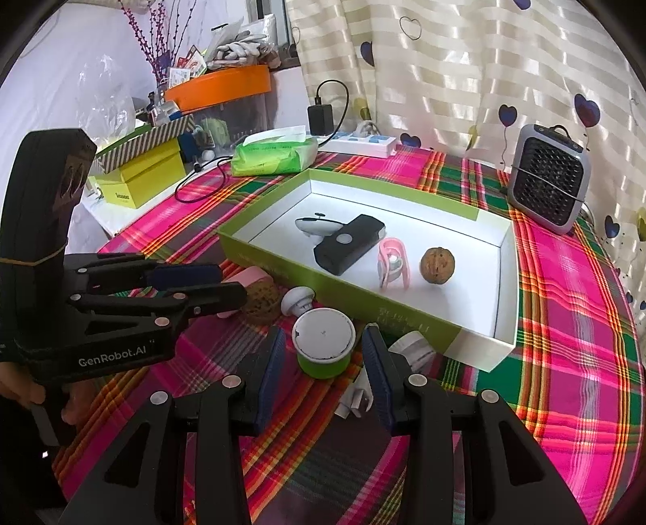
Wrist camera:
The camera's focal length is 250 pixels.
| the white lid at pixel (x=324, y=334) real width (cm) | 3.4 |
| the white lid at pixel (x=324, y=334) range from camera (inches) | 5.2 |
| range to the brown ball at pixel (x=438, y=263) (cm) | 17.7 |
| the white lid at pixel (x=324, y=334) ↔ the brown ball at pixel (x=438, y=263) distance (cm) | 10.8 |
